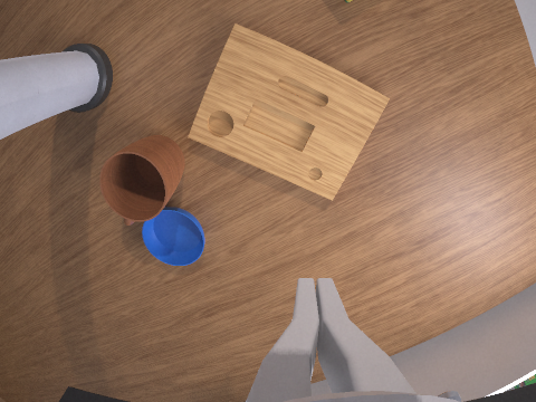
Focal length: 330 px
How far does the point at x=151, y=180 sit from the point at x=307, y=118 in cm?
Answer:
22 cm
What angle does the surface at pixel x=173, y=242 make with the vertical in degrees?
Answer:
90°
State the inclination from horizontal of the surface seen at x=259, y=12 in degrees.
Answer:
0°
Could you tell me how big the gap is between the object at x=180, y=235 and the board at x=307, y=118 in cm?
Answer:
10 cm
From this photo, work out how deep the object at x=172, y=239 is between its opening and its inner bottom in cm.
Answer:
2 cm
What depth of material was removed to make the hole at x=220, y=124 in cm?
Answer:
1 cm
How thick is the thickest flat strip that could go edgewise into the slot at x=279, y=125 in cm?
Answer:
3 cm
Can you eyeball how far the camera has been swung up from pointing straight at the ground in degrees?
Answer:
26°
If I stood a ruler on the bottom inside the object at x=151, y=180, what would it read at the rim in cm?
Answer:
9 cm
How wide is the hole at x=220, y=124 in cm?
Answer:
3 cm
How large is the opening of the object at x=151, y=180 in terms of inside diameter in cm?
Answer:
8 cm
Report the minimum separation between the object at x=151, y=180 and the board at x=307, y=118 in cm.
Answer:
2 cm
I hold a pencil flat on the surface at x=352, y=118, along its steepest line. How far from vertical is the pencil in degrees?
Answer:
90°
